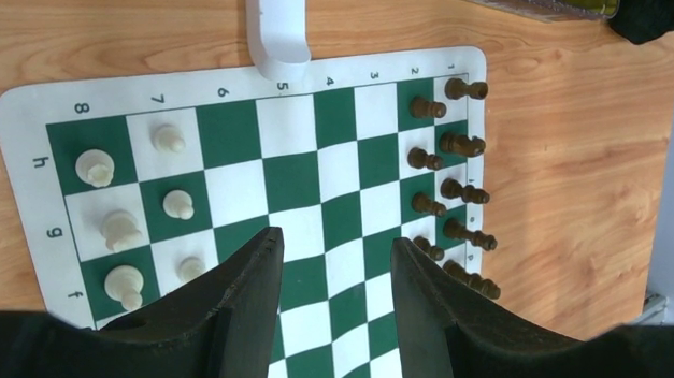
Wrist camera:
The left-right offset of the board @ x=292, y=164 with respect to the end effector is 31 mm left.
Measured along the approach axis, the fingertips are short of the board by 122 mm.
